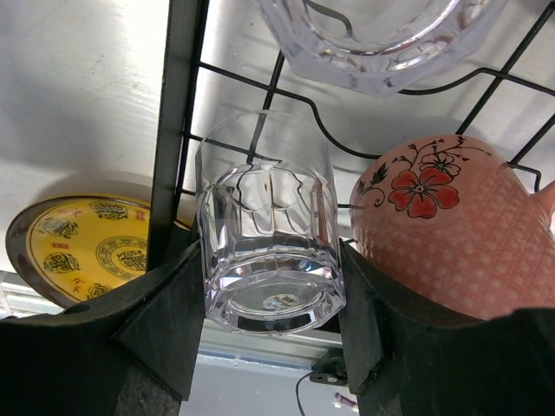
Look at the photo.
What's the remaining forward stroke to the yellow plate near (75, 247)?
5.1 centimeters
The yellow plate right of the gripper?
no
